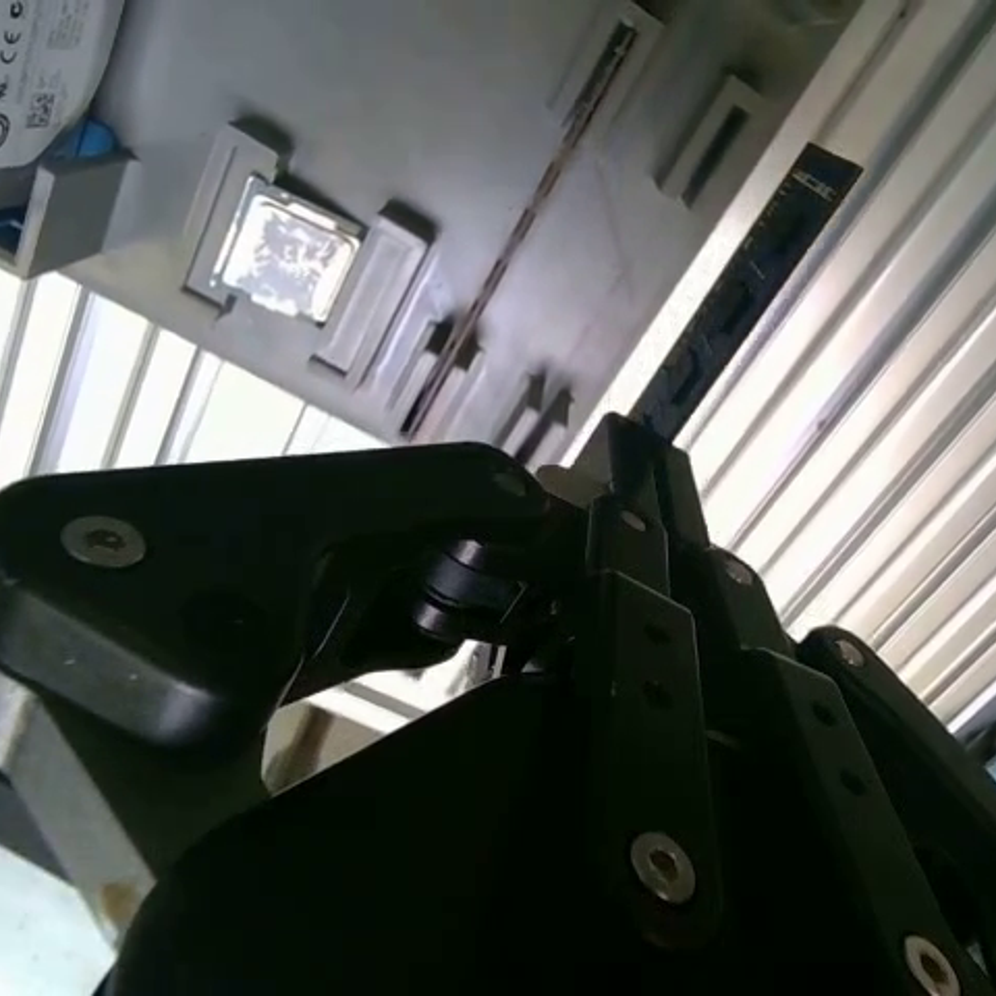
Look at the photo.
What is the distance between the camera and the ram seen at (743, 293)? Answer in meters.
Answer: I'd say 0.146 m.
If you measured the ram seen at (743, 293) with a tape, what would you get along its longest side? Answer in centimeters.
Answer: 5.7 cm end to end.
